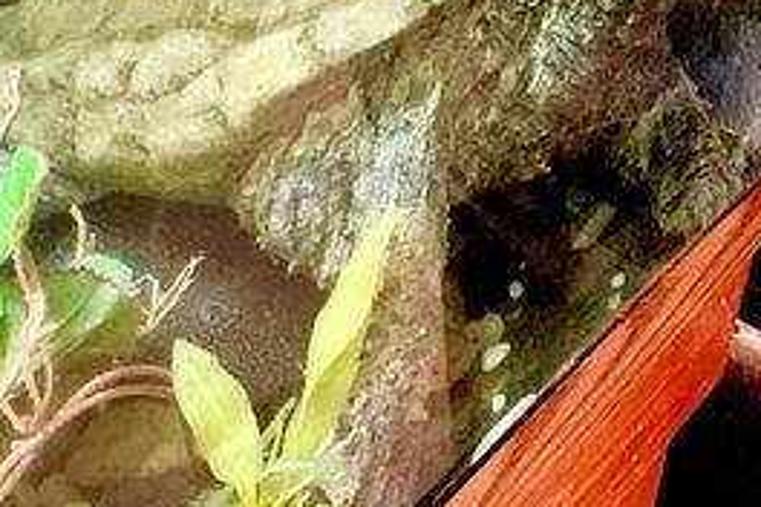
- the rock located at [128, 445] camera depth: 30 inches
